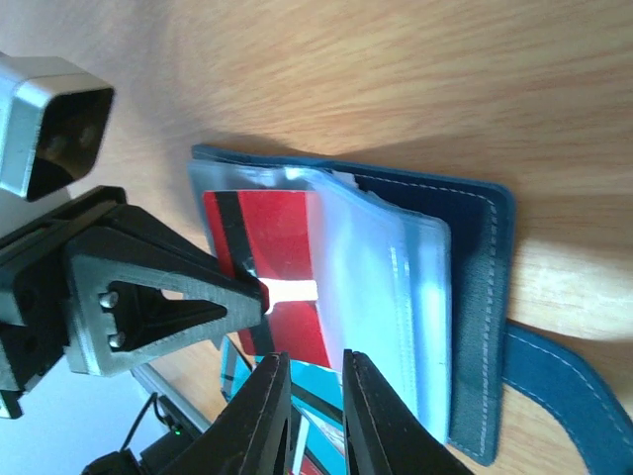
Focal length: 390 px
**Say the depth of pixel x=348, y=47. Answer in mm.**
110 millimeters.

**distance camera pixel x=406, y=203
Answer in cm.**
11.3 centimeters.

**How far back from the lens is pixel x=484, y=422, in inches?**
5.0 inches.

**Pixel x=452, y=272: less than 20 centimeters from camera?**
Yes.

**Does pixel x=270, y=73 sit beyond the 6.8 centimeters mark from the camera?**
Yes.

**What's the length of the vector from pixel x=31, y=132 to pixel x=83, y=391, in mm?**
772 millimeters.

